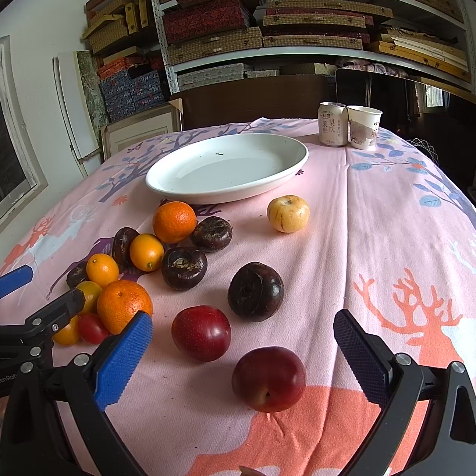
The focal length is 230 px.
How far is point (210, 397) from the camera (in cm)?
12.1
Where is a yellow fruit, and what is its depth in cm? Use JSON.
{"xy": [102, 267], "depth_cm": 19.2}
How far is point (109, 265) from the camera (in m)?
0.20
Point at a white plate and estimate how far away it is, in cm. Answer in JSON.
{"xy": [220, 169], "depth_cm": 37.0}
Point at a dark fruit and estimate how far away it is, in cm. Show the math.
Pixel: (255, 290)
Endpoints: (243, 317), (268, 266)
Size in pixels = √((268 - 243)² + (317 - 266)²) = 57 px
Real size ≈ 3.9 cm
Depth = focal length · real size / size in pixels = 230 · 3.9 / 57 = 15.7 cm
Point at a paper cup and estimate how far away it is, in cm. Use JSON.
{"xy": [363, 119], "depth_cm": 33.3}
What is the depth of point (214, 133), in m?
0.56
